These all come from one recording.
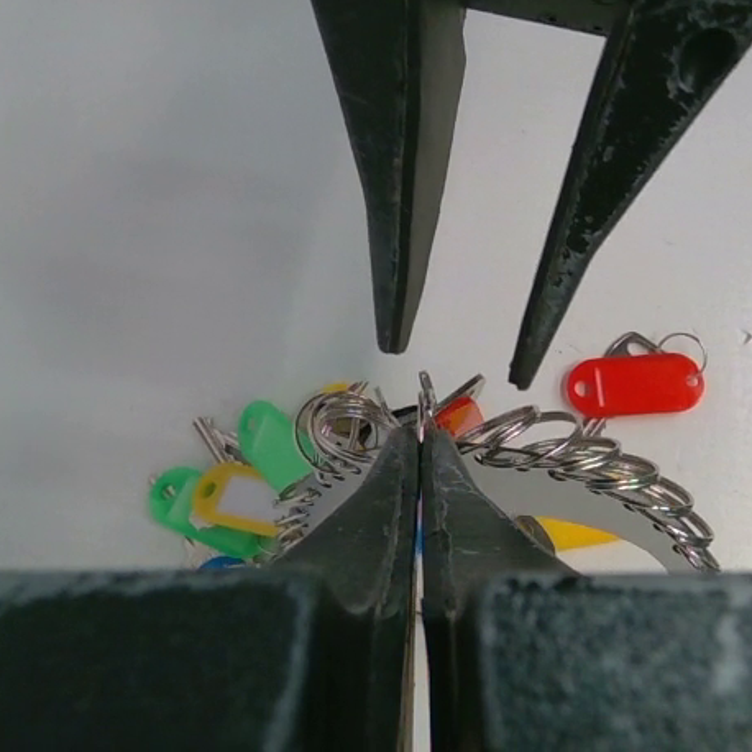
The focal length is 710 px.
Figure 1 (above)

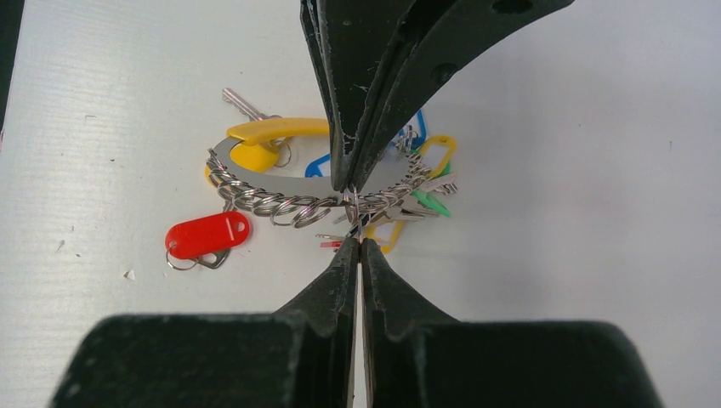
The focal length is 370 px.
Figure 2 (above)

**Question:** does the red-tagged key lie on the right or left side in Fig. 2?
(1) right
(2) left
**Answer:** (2) left

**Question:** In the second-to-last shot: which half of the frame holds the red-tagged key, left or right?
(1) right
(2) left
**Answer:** (1) right

